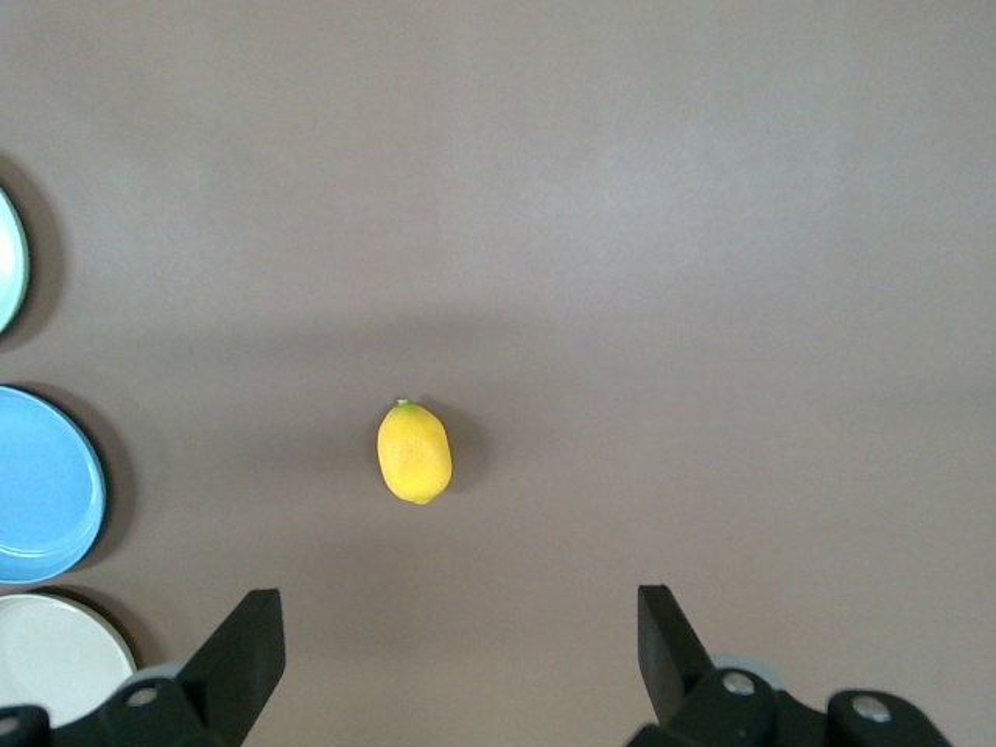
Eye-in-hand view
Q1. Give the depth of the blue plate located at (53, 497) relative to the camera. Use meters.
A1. 0.578 meters.

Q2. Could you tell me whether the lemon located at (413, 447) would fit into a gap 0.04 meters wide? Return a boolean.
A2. False

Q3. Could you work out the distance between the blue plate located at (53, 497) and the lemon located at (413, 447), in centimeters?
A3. 37.3 centimeters.

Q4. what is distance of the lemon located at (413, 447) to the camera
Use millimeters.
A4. 502 millimeters.

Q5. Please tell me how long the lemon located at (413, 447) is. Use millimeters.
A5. 84 millimeters.

